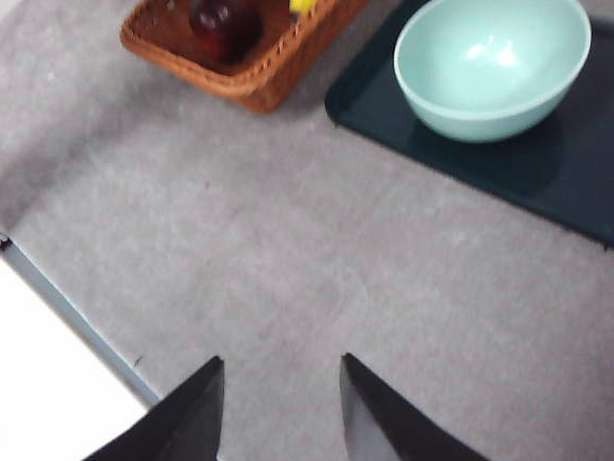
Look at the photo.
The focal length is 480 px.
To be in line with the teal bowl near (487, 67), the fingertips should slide 159 mm right.
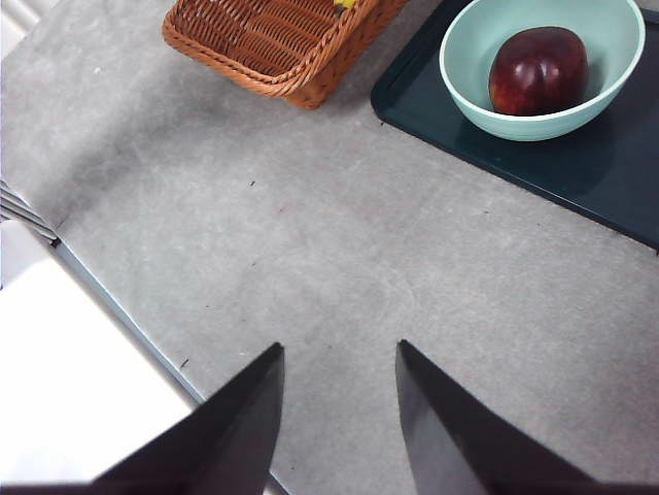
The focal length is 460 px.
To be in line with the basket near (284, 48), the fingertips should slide 51 mm left.
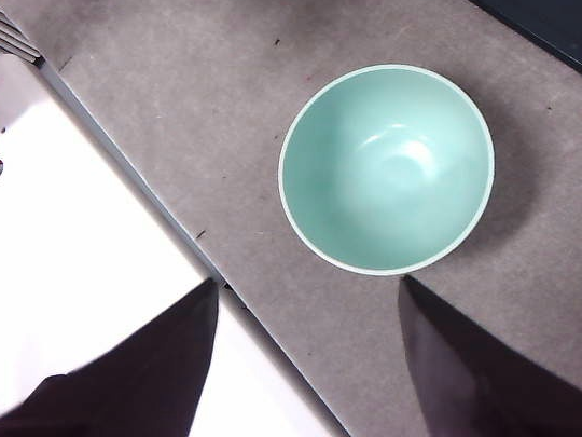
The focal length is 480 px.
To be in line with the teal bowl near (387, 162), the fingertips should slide 53 mm right.
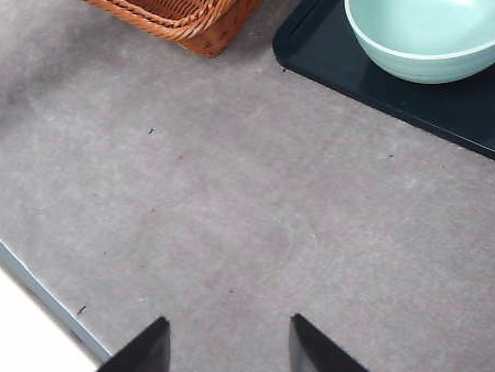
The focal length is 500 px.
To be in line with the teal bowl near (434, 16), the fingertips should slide 154 mm right.
